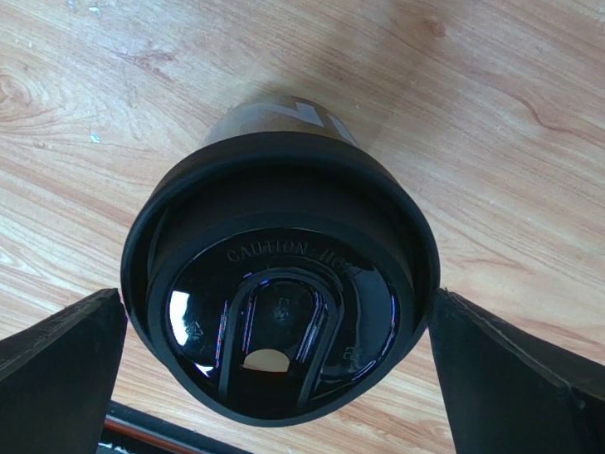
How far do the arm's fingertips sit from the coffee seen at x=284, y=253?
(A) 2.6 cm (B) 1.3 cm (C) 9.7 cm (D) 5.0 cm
(A)
